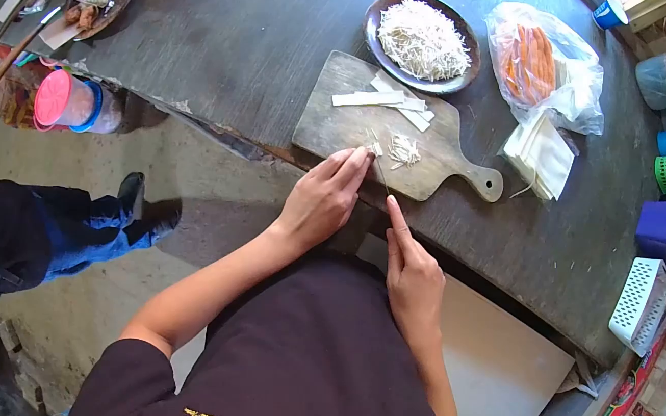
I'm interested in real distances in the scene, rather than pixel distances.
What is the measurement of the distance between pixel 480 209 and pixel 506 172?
8.2cm

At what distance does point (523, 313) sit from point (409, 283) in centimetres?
42.9

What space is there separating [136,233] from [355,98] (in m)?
1.31

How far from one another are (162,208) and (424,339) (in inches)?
54.32

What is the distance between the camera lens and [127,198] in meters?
1.30

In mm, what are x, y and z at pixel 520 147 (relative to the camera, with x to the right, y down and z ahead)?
(295, -100, 423)

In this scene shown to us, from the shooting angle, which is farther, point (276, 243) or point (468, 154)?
point (468, 154)

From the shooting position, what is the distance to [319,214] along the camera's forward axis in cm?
38.8

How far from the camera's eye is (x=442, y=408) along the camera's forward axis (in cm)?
33.0

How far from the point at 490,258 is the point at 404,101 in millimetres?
276

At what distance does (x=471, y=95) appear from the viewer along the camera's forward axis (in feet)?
1.48

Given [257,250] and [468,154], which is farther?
[468,154]

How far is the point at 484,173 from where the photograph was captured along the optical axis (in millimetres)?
440

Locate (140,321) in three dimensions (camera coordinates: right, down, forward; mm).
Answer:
(-244, 140, 325)

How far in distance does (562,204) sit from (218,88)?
61.4 centimetres

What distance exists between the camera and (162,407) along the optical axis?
0.19 metres

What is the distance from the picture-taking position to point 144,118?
4.391 feet

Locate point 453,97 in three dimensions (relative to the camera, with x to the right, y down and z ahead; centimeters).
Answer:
(19.2, -17.6, 45.1)

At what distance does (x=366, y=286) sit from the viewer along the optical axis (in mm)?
412

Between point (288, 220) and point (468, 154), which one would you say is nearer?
point (288, 220)

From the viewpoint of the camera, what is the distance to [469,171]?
0.44 meters
